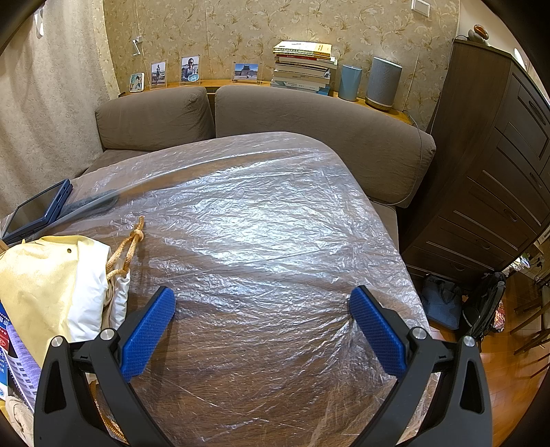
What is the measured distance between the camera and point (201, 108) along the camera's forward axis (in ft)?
2.75

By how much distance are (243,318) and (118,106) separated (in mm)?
1399

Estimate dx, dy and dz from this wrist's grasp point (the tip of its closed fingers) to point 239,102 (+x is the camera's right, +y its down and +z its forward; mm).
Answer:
(-101, -560, 609)

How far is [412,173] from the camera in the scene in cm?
70.7

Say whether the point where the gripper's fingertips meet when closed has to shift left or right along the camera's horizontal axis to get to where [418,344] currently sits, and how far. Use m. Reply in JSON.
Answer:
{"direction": "right", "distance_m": 0.058}

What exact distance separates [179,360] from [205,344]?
1.8 cm

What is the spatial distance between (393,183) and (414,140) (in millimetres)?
214

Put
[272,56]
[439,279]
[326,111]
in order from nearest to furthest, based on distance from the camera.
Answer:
[326,111] < [272,56] < [439,279]

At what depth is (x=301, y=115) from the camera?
2.329 ft

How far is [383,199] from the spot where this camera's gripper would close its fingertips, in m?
0.92

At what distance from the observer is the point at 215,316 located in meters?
0.11

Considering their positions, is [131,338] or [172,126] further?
[172,126]

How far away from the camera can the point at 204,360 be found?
0.311 feet

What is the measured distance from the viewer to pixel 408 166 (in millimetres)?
696

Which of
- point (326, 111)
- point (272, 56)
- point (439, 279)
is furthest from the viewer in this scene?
point (439, 279)

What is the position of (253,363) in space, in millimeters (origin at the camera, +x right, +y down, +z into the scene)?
(-6, 68, 95)

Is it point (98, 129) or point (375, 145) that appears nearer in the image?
point (375, 145)

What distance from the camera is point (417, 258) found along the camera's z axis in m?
0.88

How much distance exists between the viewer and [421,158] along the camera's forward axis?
0.65 m

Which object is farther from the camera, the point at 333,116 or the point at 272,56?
the point at 272,56

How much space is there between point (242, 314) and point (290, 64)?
3.072ft

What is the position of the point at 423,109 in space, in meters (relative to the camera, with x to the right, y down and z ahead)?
(0.766, -0.592, 0.675)

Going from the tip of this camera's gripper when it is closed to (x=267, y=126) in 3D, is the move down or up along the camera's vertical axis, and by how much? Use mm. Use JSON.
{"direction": "up", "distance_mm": 462}

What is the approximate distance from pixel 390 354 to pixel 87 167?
168.0 cm

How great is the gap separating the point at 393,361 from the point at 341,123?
31.76 inches

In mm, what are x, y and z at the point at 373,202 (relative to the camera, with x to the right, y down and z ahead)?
(499, -136, 873)

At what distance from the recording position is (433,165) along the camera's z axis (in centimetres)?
67.5
